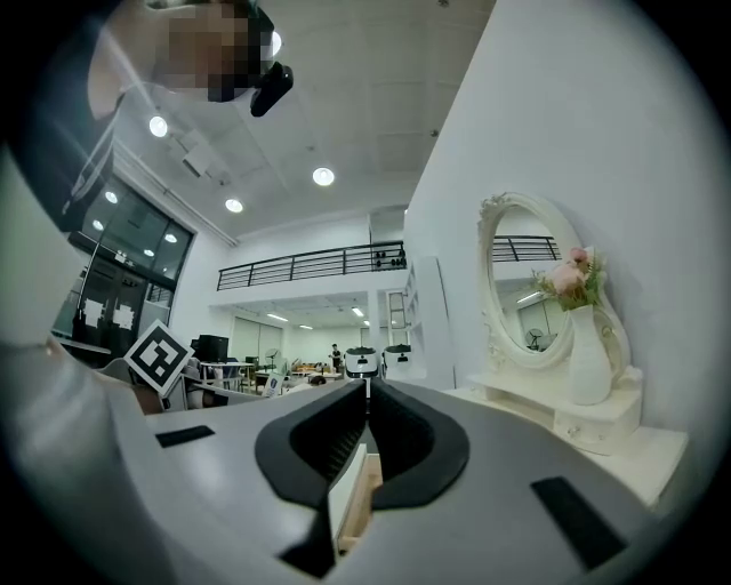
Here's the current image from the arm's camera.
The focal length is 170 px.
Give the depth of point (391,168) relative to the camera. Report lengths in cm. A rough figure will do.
The camera is 425 centimetres from point (391,168).
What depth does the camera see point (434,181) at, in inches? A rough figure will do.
The camera is 56 inches from point (434,181).
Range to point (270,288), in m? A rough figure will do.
Roughly 4.29 metres.
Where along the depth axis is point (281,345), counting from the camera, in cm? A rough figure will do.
Somewhere near 611 centimetres.
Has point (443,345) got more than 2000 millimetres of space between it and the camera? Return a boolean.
false
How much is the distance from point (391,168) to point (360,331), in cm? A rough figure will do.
It's about 526 centimetres.
